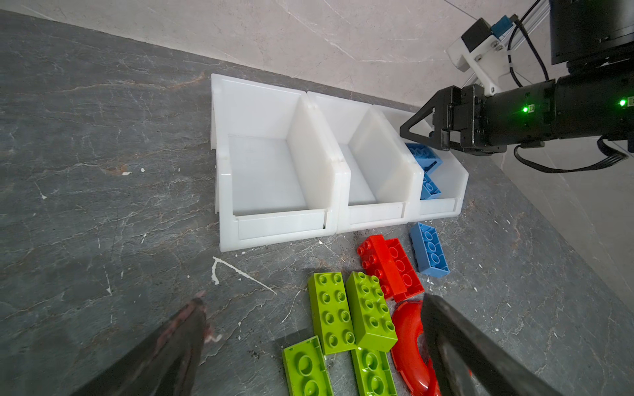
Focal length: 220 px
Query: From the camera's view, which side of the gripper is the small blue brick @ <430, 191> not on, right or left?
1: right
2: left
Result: 2: left
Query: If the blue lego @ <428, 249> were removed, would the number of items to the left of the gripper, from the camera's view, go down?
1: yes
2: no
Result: 2: no
